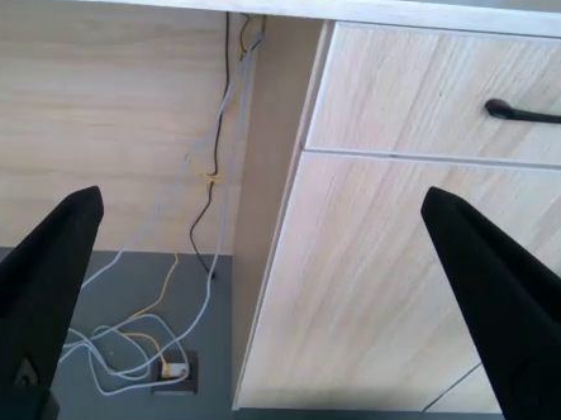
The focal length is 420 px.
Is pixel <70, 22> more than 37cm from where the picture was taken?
Yep
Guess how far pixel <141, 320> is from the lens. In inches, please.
43.5in from the camera.
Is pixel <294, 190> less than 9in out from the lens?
Nope
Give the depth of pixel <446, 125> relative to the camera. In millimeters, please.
Depth: 403mm.
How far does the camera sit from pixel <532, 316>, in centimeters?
Roughly 9.0cm.
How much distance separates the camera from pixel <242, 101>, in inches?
35.7in, roughly.
